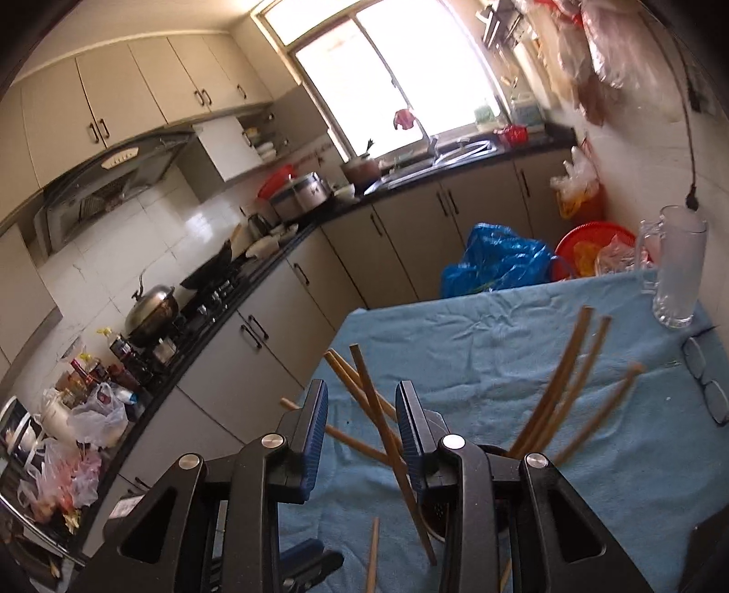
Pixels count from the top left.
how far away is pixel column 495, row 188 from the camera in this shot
1.070 metres
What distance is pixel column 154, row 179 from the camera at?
1.114 metres
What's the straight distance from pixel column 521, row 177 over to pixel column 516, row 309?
0.965 metres
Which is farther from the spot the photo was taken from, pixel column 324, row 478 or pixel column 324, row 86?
Pixel column 324, row 86
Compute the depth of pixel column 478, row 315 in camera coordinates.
0.433 metres
